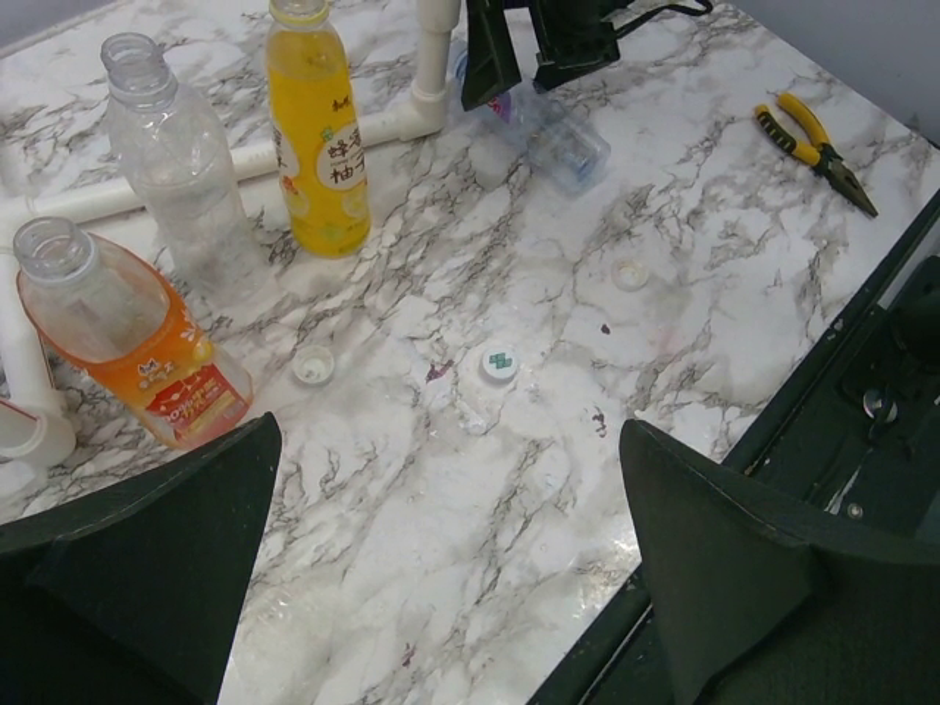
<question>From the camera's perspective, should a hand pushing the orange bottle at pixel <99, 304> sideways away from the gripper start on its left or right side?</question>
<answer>right</answer>
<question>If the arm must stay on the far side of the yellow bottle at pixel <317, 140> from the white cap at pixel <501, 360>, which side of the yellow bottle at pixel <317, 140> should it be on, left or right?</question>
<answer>left</answer>
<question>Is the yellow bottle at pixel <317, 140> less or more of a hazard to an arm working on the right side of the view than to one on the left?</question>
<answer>less</answer>
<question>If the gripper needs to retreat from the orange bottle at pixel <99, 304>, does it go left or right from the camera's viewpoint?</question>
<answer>right</answer>
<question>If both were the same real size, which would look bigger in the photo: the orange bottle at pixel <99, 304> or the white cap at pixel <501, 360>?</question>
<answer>the orange bottle</answer>
